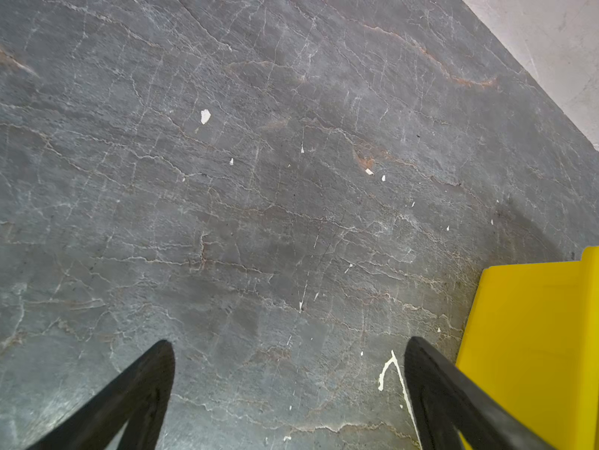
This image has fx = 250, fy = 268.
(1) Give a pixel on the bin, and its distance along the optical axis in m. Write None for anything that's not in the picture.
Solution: <534, 330>, 0.17 metres
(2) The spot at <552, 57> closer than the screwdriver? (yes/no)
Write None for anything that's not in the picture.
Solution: None
